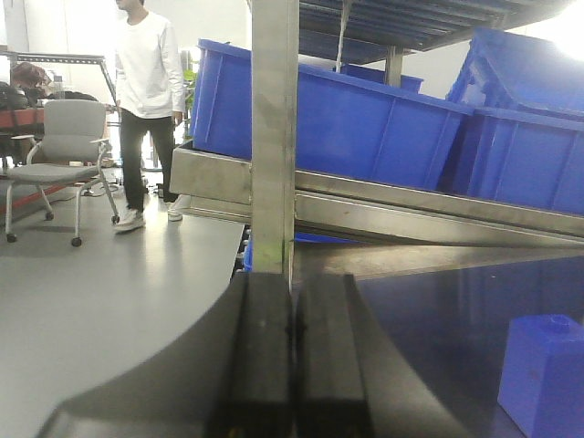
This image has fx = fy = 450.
**Can you tell if the spot at <342, 224> is closer to the camera than the spot at <484, 84>?**
Yes

**Is the spot at <342, 334> more than 10 cm from where the picture was taken?**
No

**Out of the spot at <436, 257> and the spot at <197, 389>, which is closer in?**
spot at <197, 389>

